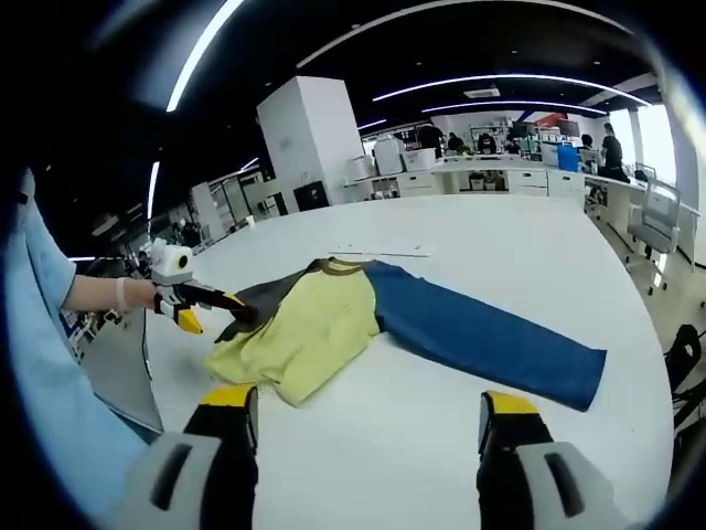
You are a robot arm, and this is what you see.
From where the camera sits, does the surface at (340, 215) lie nearer than the thick white square pillar located at (314, 138)?
Answer:
yep
Need depth of the surface at (224, 209) from the camera. I need it in feet. A rough figure will do.
Answer:
18 ft
How far is the thick white square pillar located at (314, 138) to the surface at (409, 307), in feet? A rough figure will do.
Answer:
9 ft
Between the surface at (434, 117) and the surface at (335, 395), what's closest to the camera?
Answer:
the surface at (335, 395)
How far does the surface at (409, 307) lie from the point of view of this shot, in feet? A rough figure will do.
Answer:
1 ft
Tell me the distance from the viewpoint to the surface at (378, 117). I need it in feet. A rough figure will do.
Answer:
17 ft
